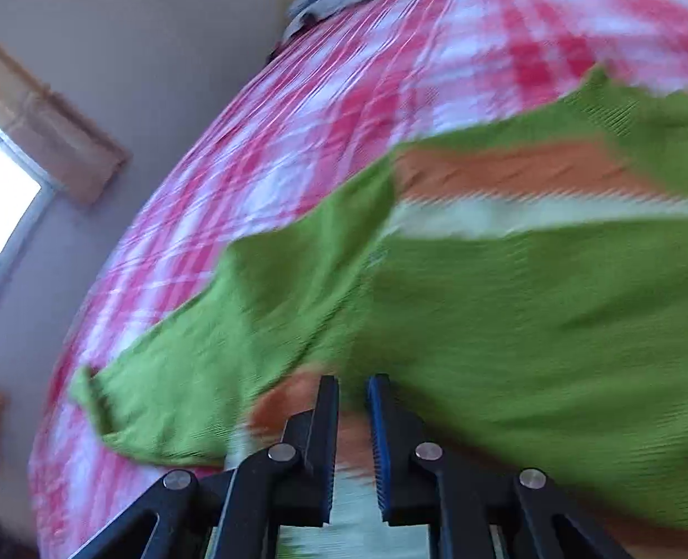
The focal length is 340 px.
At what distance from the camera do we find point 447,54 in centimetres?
27.9

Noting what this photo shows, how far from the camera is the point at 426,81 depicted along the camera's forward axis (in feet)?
0.852

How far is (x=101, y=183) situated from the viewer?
1084 millimetres

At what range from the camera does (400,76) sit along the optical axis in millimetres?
296

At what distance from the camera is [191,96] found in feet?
4.736

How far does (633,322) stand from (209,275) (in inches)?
11.30

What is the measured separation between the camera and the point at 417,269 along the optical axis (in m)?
0.141

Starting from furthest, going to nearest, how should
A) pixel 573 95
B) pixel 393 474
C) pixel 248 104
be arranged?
pixel 248 104, pixel 573 95, pixel 393 474

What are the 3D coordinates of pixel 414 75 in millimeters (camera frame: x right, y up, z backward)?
(66, 195, -280)

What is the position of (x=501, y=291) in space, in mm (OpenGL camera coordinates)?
(58, -4, -117)

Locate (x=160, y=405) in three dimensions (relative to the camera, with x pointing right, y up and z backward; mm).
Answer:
(-134, -90, -212)

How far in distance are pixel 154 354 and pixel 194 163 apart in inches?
18.54

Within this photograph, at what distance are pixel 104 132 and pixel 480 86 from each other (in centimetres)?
148.7

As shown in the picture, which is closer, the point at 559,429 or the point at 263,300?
the point at 559,429

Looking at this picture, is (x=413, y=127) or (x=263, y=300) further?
(x=413, y=127)

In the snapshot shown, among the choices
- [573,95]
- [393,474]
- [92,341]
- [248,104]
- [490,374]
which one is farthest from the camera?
[248,104]

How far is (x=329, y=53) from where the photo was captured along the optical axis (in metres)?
0.580

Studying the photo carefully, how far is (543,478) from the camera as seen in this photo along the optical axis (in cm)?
6.0

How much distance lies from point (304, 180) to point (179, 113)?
5.100 ft

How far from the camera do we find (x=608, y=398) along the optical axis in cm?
7.5

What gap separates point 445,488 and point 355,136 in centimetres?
25.8

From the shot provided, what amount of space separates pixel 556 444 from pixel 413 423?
4.5 cm

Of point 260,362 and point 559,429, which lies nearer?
point 559,429
